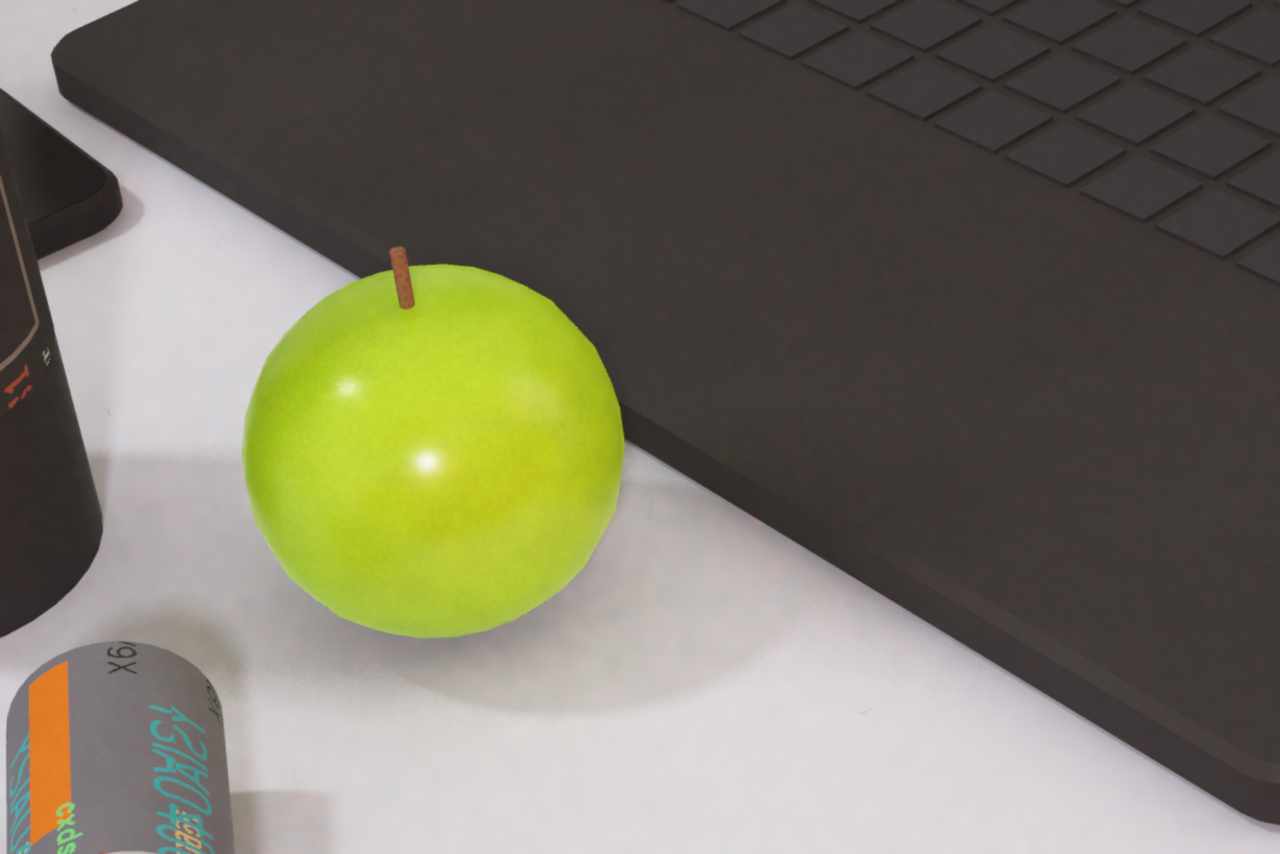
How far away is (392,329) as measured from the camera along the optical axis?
50.9 cm

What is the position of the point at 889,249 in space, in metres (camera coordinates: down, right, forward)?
(-0.032, 0.045, 0.594)

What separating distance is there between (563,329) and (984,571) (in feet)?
0.253

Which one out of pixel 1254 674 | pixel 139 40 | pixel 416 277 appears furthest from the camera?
pixel 139 40

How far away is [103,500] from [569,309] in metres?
0.090

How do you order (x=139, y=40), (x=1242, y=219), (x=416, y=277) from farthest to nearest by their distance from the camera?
(x=139, y=40) → (x=1242, y=219) → (x=416, y=277)

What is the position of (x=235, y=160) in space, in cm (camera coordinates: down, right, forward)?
(-5.3, -8.0, 64.8)

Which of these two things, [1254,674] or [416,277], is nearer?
[1254,674]

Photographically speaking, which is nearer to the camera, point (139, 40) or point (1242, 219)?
point (1242, 219)

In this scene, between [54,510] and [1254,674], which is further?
[54,510]

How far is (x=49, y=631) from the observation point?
54.9 centimetres

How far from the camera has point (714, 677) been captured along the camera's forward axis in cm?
52.0

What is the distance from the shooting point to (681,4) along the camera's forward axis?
677mm

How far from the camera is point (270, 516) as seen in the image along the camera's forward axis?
1.688 ft

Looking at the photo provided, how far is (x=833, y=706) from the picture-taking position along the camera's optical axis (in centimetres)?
51.1

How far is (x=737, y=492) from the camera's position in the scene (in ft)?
1.805

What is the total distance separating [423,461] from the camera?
49.9cm

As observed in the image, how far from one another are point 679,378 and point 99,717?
0.444 feet

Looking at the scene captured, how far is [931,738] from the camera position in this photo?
50.2 centimetres

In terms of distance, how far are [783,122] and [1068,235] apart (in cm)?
7.1

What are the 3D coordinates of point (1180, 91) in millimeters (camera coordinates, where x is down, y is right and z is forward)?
(-64, 104, 626)

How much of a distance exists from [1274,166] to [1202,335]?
0.180 feet

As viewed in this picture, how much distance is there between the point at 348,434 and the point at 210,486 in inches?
3.27
